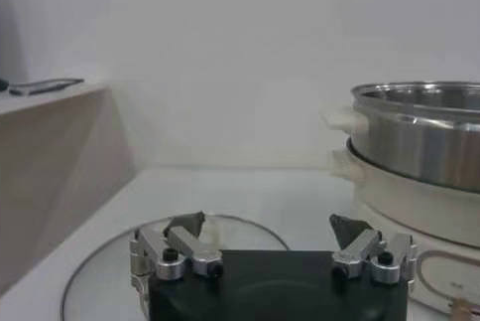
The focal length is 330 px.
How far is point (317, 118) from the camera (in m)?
0.728
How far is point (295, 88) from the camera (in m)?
0.714
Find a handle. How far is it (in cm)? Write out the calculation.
Position in the image: (341, 118)
Endpoints: (322, 120), (367, 120)
Apparent size = 367 - 322 = 45 px
Actual size: about 5.2 cm
Depth = focal length * actual size / apparent size = 330 * 5.2 / 45 = 38.1 cm
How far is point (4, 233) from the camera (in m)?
0.845
